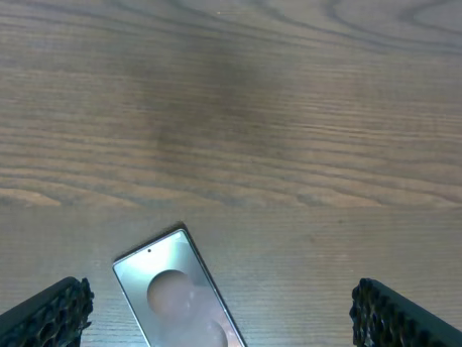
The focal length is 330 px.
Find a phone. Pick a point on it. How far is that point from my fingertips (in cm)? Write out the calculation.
Where the fingertips would meet: pixel (219, 297), depth ≈ 9.5 cm
Phone: pixel (183, 317), depth ≈ 31.4 cm
Forward = object depth - fingertip depth = 31.4 - 9.5 = 21.9 cm
Right of the fingertips ≈ -3.7 cm
Down from the fingertips ≈ 9.6 cm
Total distance = √(forward² + right² + down²) = √(21.9² + (-3.7)² + 9.6²) = 24.2 cm
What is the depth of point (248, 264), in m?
0.332
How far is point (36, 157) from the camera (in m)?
0.322
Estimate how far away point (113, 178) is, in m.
0.329
